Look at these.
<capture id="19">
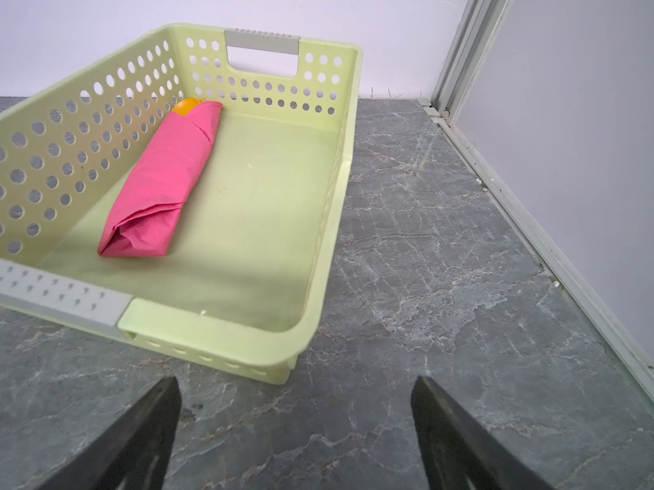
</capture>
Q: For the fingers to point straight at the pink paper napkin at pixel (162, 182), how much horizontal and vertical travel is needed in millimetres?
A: Left 104 mm / up 24 mm.
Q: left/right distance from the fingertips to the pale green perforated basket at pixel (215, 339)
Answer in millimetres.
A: Left 24 mm.
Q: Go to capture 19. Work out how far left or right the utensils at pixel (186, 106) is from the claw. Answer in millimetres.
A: Left 113 mm.
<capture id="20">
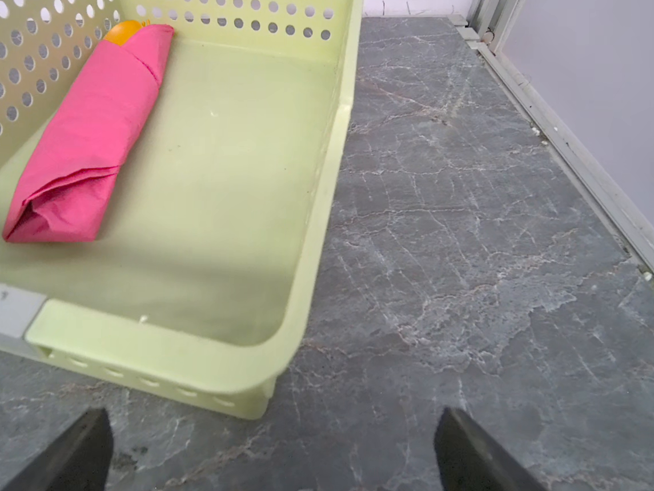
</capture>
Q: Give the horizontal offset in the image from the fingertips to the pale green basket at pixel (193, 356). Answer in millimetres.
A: Left 17 mm.
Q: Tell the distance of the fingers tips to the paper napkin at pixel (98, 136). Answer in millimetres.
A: 189 mm.
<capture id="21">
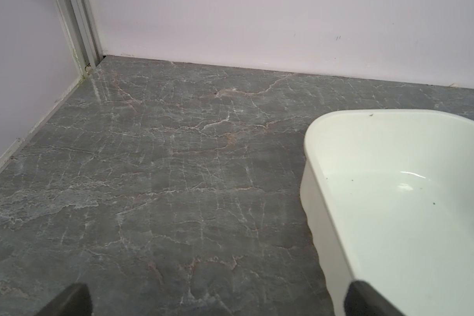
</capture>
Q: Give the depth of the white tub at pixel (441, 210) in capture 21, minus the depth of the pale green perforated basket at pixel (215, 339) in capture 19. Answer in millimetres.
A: 140 mm.
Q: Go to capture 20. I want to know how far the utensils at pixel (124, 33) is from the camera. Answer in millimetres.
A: 299 mm.
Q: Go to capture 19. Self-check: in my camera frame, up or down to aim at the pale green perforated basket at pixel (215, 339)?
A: Up.
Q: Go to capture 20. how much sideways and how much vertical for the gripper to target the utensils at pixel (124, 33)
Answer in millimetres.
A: Left 111 mm / up 68 mm.
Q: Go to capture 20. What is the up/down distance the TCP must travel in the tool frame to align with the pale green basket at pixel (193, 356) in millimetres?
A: Up 19 mm.
